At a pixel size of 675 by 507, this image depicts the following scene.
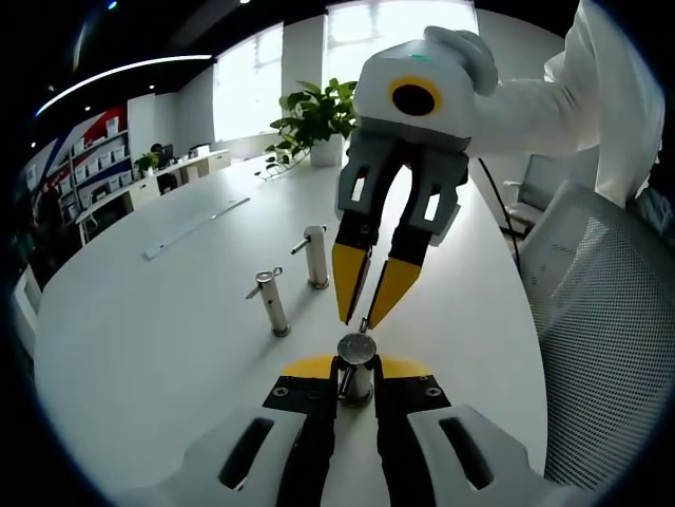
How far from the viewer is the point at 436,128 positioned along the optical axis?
0.343 ft

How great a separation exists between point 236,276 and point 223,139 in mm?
4112

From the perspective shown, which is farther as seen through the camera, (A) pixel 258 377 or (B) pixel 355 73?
(B) pixel 355 73

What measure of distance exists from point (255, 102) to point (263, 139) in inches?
25.49

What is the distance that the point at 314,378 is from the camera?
3.36 inches

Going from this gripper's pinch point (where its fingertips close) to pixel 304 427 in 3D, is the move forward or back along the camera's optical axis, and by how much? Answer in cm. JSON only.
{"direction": "back", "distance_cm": 6.2}

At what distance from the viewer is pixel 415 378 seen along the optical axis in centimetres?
8.1

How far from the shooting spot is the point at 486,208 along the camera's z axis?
0.470m

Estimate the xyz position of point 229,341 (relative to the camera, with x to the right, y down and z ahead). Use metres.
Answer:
(-0.112, 0.077, 0.174)

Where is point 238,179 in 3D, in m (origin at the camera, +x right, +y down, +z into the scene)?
(-0.406, -0.286, 0.701)

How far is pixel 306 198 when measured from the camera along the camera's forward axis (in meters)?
0.486

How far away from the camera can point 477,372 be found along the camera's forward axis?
0.488ft

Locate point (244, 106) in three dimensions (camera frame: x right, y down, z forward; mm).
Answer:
(-1692, -2397, 2634)

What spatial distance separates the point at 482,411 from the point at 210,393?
8.36 inches

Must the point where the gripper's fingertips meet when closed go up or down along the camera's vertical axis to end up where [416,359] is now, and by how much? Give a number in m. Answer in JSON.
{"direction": "down", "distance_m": 0.025}

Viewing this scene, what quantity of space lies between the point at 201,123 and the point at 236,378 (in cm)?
487.1

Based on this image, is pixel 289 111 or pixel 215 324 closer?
pixel 215 324

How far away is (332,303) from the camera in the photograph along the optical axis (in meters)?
0.220

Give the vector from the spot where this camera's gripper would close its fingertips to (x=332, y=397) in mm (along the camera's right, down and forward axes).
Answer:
(-11, -4, -40)

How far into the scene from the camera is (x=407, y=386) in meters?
0.076

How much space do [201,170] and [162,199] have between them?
256.4cm

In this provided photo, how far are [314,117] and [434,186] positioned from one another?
743 millimetres

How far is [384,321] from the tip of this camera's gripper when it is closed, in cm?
9.0

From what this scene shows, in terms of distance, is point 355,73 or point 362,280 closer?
point 362,280

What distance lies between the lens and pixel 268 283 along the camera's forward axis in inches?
6.00

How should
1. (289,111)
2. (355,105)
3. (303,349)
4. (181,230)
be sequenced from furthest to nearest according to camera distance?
(289,111), (181,230), (303,349), (355,105)

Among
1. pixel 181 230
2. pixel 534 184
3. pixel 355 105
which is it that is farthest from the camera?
pixel 534 184
